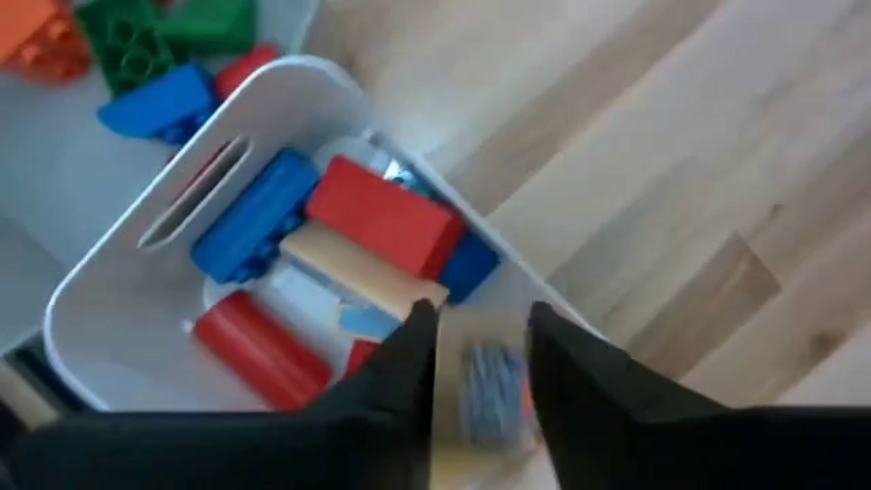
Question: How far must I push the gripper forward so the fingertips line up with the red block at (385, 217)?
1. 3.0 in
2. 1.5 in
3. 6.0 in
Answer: 1

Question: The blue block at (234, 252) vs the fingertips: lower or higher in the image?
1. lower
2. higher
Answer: 2

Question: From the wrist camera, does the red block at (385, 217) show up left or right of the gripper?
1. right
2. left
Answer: 2

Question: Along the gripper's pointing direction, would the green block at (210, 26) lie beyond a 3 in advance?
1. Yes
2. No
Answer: 1

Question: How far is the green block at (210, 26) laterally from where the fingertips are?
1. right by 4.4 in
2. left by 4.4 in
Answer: 2

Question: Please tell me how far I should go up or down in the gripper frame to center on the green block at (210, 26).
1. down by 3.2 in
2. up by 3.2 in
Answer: 2

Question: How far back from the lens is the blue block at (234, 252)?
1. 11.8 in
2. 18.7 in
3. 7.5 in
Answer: 3

